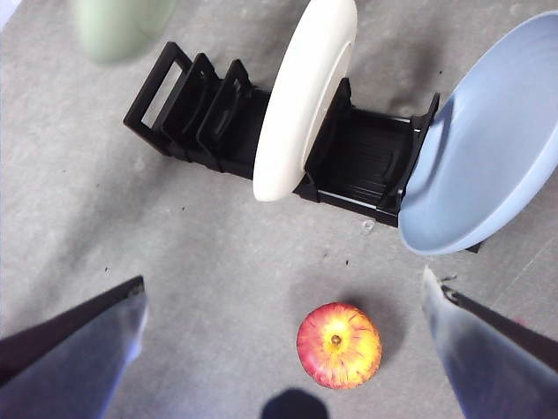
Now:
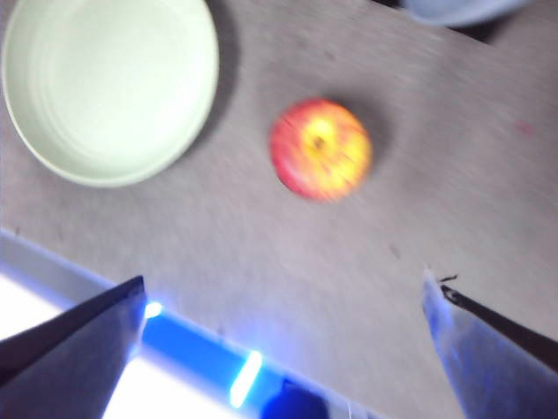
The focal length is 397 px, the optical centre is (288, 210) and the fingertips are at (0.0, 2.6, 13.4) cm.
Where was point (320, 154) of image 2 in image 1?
[336, 349]
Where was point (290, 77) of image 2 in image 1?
[317, 278]
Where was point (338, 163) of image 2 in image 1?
[351, 358]
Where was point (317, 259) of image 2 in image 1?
out of view
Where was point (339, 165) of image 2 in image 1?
[352, 360]
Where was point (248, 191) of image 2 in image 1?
[281, 377]
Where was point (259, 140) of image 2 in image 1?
[291, 331]
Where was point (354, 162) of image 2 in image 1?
[365, 357]
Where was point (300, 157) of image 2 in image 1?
[320, 352]
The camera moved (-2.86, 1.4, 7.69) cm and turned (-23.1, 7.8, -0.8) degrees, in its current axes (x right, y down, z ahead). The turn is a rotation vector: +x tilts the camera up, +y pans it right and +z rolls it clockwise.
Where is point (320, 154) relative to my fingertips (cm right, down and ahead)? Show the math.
Same point in image 1: (336, 349)
Lens distortion: small
Corrected for the turn = (336, 349) rotated by (23.1, -7.8, 0.8) degrees = (279, 183)
Parallax in x = 279 - 320 = -41 px
Pixels from centre = 279 - 288 = -9 px
Depth = (focal length * move right - pixels from centre * move ahead) / parallax = (397 * (-2.86) - (-9) * 7.69) / (-41) = (-1135.42 - (-69.21)) / (-41) = -1066.21 / (-41) = 26.0 cm
Right of the camera = (x - centre x) * depth / focal length = (320 - 288) * 26.0 / 397 = 2.1 cm
Down from the camera = (y - centre y) * depth / focal length = (154 - 210) * 26.0 / 397 = -3.7 cm
From the fingertips = (right, down, depth) - fingertips = (2.1, -3.7, 26.0) - (0.0, 2.6, 13.4) = (2.1, -6.3, 12.6) cm
Would closing now pinch that exact spot? no
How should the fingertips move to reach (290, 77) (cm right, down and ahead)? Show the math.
Same point in image 1: (317, 278)
Lens distortion: small
Corrected for the turn = (317, 278) rotated by (23.1, -7.8, 0.8) degrees = (262, 115)
Parallax in y = 115 - 77 = 38 px
Pixels from centre = 115 - 210 = -95 px
Depth = (focal length * move down - pixels from centre * move ahead) / parallax = (397 * 1.4 - (-95) * 7.69) / 38 = (555.8 - (-730.55)) / 38 = 1286.35 / 38 = 33.9 cm
Right of the camera = (x - centre x) * depth / focal length = (290 - 288) * 33.9 / 397 = 0.2 cm
Down from the camera = (y - centre y) * depth / focal length = (77 - 210) * 33.9 / 397 = -11.4 cm
From the fingertips = (right, down, depth) - fingertips = (0.2, -11.4, 33.9) - (0.0, 2.6, 13.4) = (0.2, -14.0, 20.5) cm
Would closing now pinch that exact spot? no
